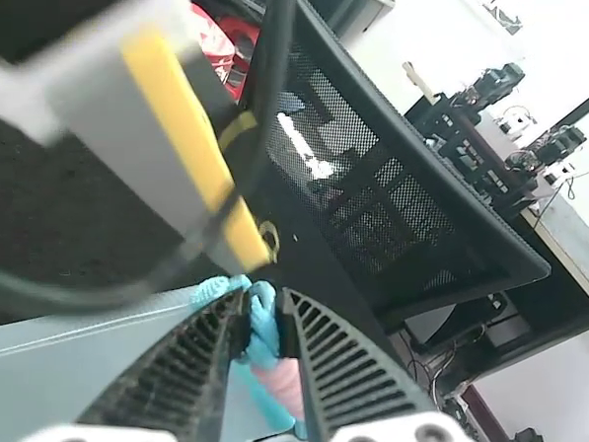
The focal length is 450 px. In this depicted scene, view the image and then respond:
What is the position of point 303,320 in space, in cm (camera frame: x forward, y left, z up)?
(11.4, -0.2, -2.5)

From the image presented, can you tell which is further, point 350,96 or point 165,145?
point 350,96

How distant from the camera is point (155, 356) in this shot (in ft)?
0.321

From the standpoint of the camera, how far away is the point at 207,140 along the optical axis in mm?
95

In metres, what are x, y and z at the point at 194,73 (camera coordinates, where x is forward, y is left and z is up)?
(0.652, 0.145, 0.215)

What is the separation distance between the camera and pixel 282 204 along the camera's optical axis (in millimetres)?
591

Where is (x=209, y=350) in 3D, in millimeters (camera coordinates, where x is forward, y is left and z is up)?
(101, 19, -29)

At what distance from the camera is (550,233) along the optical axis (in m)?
1.144

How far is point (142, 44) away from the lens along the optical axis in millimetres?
84

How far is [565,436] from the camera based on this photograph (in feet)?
4.706

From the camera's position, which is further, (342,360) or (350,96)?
(350,96)

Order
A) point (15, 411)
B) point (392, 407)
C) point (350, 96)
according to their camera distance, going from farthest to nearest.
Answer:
point (350, 96)
point (15, 411)
point (392, 407)

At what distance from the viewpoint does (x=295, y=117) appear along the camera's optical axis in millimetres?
596

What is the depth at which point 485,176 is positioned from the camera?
41.49 inches

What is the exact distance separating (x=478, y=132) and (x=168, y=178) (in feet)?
3.444

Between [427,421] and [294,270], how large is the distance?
1.480 feet

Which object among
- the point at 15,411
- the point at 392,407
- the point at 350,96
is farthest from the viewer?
the point at 350,96

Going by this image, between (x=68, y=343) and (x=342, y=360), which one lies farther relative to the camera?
(x=68, y=343)

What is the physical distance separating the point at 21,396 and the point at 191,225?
0.265m

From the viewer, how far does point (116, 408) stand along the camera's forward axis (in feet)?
0.271

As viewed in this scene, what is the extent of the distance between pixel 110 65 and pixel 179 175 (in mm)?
26

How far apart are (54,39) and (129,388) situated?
66mm

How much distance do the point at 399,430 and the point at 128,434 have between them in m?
0.045
